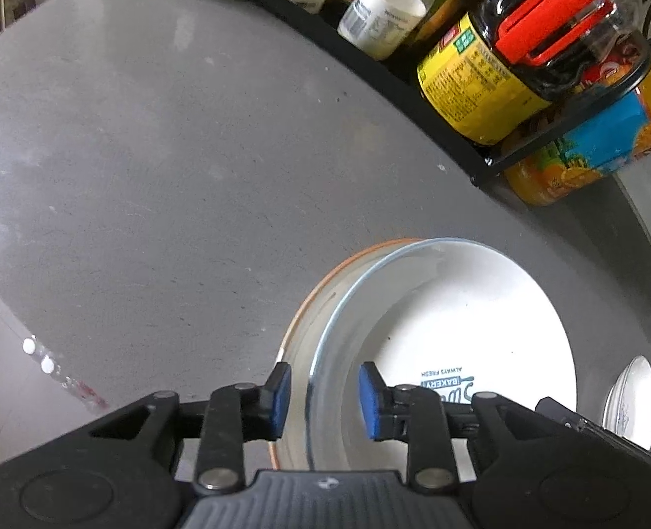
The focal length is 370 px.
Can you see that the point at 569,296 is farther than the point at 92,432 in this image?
Yes

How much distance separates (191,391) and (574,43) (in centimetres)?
33.5

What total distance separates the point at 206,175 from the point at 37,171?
0.372 feet

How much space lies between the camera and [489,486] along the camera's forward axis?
0.173 ft

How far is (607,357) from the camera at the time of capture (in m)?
0.35

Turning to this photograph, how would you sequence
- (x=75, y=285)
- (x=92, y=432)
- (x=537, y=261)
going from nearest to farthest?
(x=92, y=432), (x=75, y=285), (x=537, y=261)

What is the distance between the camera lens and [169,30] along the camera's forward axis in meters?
0.23

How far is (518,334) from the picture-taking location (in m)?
0.21

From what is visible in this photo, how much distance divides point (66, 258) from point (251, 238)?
112mm

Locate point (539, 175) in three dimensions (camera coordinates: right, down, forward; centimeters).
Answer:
(19.7, -8.5, 29.2)

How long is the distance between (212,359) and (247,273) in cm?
5.3

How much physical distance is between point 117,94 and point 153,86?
1.02 inches

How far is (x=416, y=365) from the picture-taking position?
207 millimetres

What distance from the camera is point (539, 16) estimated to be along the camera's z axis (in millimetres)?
168

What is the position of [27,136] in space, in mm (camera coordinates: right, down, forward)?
(-195, -87, 171)

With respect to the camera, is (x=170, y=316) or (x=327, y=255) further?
(x=327, y=255)

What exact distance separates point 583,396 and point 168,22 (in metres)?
0.54

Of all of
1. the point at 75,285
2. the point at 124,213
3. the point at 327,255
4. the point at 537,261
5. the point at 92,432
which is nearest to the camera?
the point at 92,432

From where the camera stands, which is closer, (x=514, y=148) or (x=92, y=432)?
(x=92, y=432)

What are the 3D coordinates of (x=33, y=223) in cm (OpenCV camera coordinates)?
(-17.1, -2.7, 16.5)

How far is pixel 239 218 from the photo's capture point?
21.6cm

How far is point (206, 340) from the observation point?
0.19m

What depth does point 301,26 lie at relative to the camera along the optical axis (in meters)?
0.27
